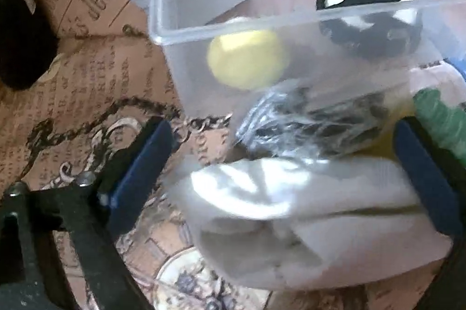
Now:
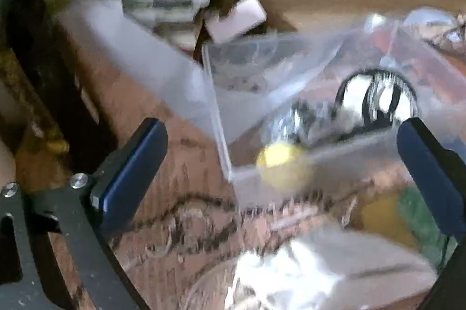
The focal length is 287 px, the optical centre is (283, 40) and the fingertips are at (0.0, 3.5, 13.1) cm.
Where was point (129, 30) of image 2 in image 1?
out of view
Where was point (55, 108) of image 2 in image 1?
out of view
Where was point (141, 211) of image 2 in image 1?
[64, 121]
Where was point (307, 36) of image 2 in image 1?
out of view
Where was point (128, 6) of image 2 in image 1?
out of view
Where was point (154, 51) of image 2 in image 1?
out of view
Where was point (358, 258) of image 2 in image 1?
[346, 186]
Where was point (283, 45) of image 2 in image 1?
out of view
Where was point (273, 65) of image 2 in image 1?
out of view
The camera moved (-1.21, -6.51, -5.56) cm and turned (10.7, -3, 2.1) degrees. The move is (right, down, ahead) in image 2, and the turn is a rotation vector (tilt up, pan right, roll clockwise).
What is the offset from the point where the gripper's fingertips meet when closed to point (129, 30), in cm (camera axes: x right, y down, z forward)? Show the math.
Match in image 1: out of view, so can't triangulate
Depth ~ 25.5 cm
Right of the camera ~ -15.2 cm
Down from the camera ~ -1.0 cm
Offset = (right, down, depth) - fingertips = (-15.2, -1.0, 25.5) - (0.0, 3.5, 13.1) = (-15.2, -4.5, 12.4) cm
If I closed now, would that point be between the fingertips? no
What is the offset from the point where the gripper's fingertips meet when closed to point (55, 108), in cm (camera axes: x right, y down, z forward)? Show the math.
Match in image 1: out of view, so can't triangulate
Depth ~ 18.6 cm
Right of the camera ~ -19.9 cm
Down from the camera ~ 5.9 cm
Offset = (right, down, depth) - fingertips = (-19.9, 5.9, 18.6) - (0.0, 3.5, 13.1) = (-19.9, 2.4, 5.5) cm
If I closed now, would that point be between the fingertips? no
